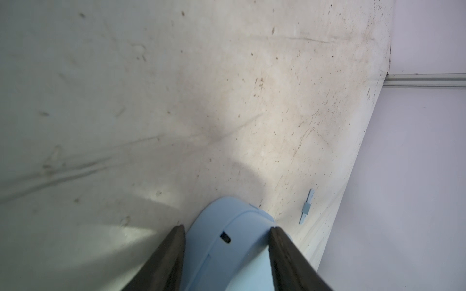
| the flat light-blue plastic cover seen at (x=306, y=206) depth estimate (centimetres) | 26.0 |
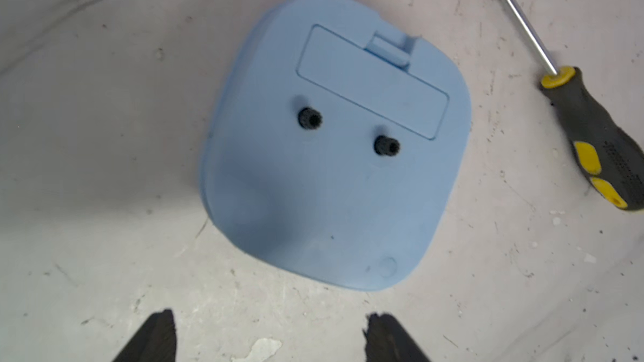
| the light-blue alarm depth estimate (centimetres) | 12.4 |
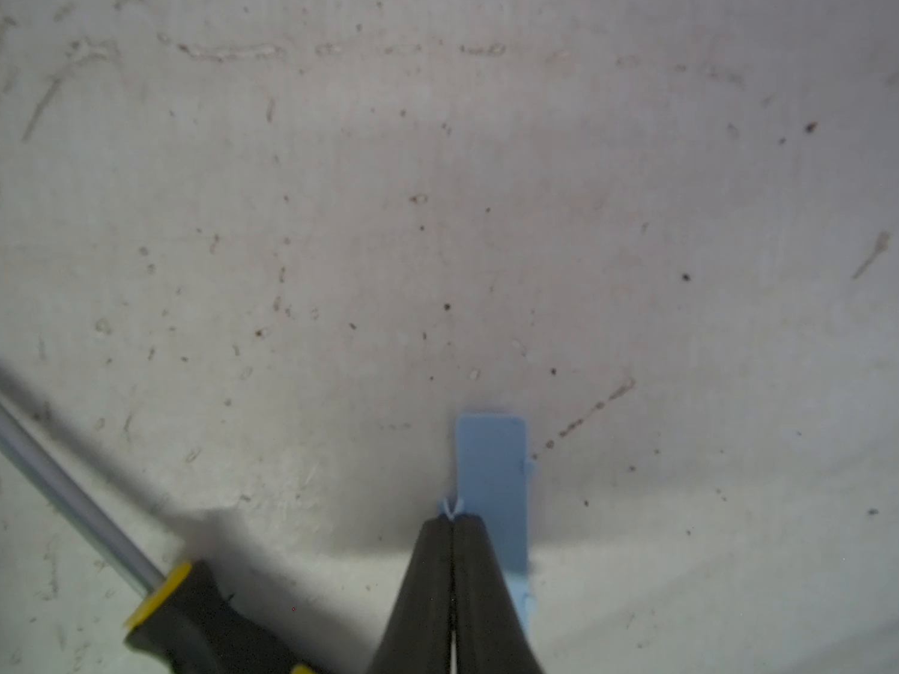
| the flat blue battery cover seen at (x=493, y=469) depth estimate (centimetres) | 9.8 |
